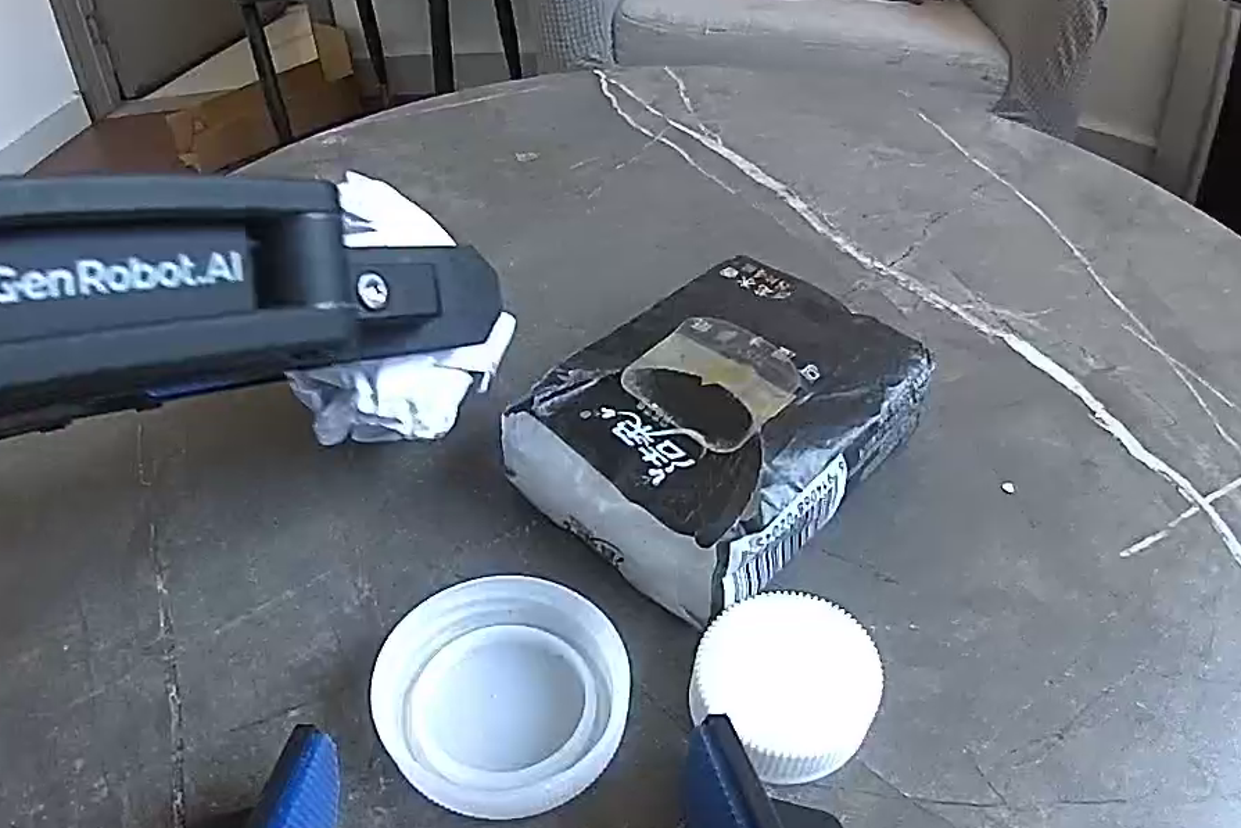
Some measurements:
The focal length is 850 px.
If the image were flipped so that left becomes right, which side of the upturned white lid at <502, 694> would the black-and-white snack packet at <714, 420> be on, left or right?
=> Left
If the picture were rotated 90 degrees to the right, would the ribbed white cap at <786, 684> sit below or above the upturned white lid at <502, 694>?
=> Below
To push the ball at <395, 400> out of the shot without it ever being centred, should the camera turn left or right?
=> Right
After rotating this photo by 360 degrees, is the ball at <395, 400> to the right or left of the black-and-white snack packet at <714, 420>?
=> Left
